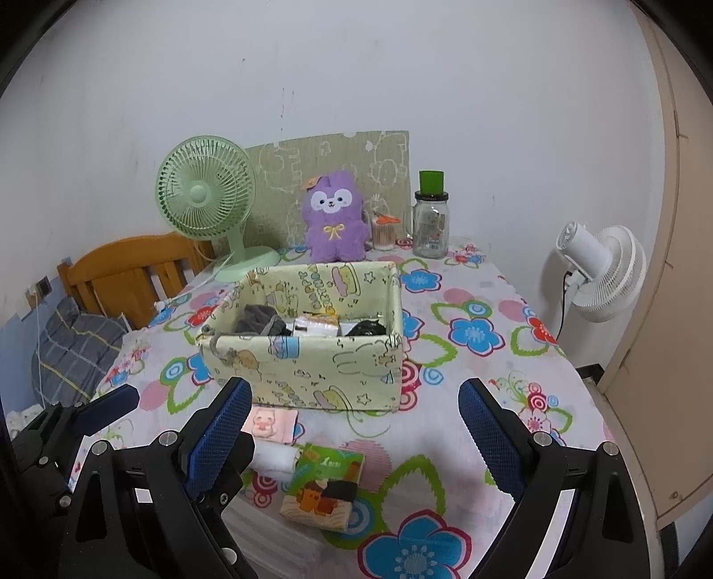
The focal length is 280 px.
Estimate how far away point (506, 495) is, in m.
0.17
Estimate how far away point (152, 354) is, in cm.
36.1
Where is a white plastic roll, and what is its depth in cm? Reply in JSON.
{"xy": [279, 459], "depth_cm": 20.7}
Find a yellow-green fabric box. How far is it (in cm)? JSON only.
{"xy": [312, 370], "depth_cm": 23.1}
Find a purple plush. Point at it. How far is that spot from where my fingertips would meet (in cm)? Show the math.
Where the fingertips would meet: at (356, 380), depth ~ 12.9 cm
Purple plush: at (334, 218), depth ~ 55.5 cm
Ahead = object depth - fingertip depth = 55.5 - 12.9 = 42.6 cm
Right of the fingertips ~ -4.2 cm
Down from the fingertips ~ -21.7 cm
Total distance = sqrt(ahead**2 + right**2 + down**2) = sqrt(42.6**2 + (-4.2)**2 + (-21.7)**2) = 48.0 cm
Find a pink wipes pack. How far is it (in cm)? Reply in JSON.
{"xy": [270, 426], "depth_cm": 24.8}
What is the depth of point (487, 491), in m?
0.17
